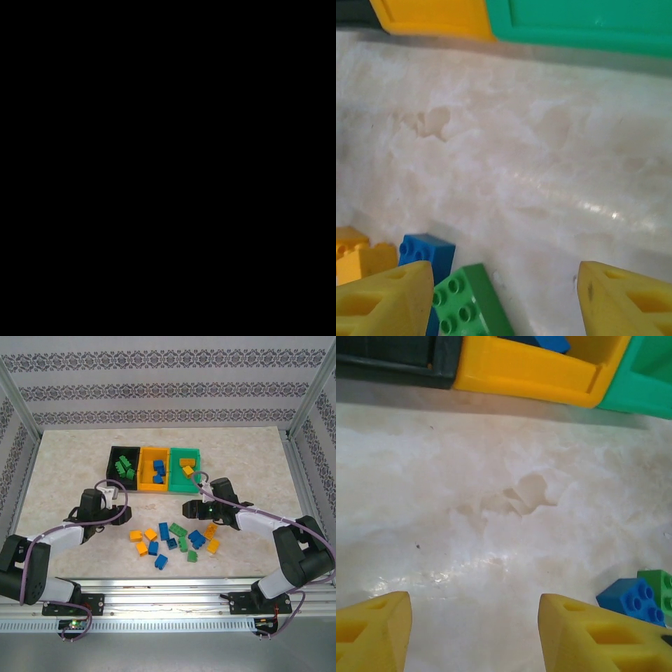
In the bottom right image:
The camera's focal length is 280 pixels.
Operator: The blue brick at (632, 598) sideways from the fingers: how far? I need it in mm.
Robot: From here, 102 mm right.
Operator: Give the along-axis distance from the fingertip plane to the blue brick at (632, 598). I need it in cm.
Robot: That'd be 6.5 cm.
